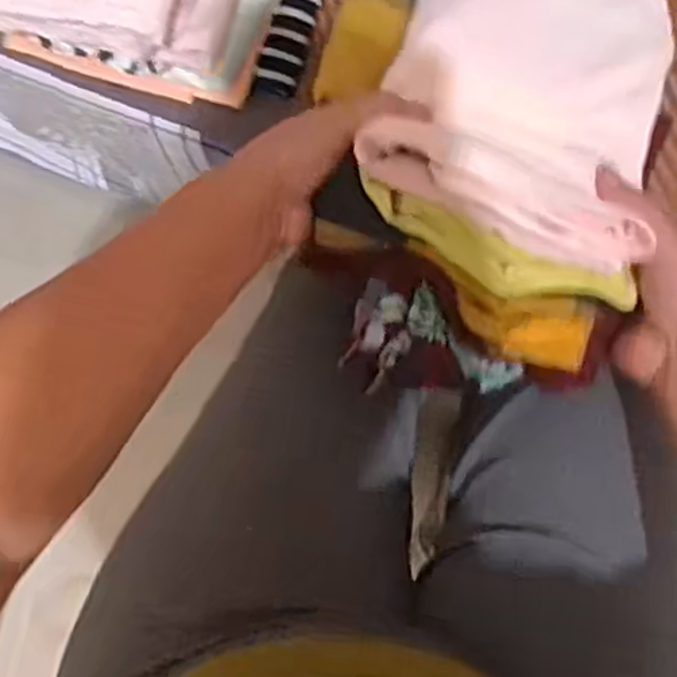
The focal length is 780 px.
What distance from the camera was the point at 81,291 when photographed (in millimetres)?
340

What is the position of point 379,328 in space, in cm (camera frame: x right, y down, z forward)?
(2.3, -0.6, 44.0)

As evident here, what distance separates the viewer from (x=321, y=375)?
1.773 ft

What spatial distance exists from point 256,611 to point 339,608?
5.2 centimetres

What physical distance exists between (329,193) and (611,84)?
0.188 m

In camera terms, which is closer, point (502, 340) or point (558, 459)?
point (502, 340)

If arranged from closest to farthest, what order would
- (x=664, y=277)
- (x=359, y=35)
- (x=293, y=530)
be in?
(x=664, y=277) → (x=359, y=35) → (x=293, y=530)

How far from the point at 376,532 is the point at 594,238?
250 mm

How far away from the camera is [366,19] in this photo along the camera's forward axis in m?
0.469

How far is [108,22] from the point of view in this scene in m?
0.413

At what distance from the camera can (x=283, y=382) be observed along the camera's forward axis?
1.790ft

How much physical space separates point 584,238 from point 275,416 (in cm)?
24.6

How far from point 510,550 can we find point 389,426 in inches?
4.37

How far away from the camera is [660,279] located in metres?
0.423

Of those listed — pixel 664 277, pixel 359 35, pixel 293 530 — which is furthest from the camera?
pixel 293 530

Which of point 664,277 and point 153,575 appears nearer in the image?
point 664,277

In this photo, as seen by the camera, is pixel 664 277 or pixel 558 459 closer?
pixel 664 277

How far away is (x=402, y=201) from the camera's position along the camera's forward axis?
1.324 ft

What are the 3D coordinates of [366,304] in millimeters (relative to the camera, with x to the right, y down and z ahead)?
(16, -20, 439)

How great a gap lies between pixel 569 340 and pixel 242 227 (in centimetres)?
18.3

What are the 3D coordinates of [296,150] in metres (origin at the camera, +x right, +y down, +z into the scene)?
(-0.022, -0.099, 0.408)

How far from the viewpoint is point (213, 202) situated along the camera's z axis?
37.6 centimetres

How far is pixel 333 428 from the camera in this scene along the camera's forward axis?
53.8 cm
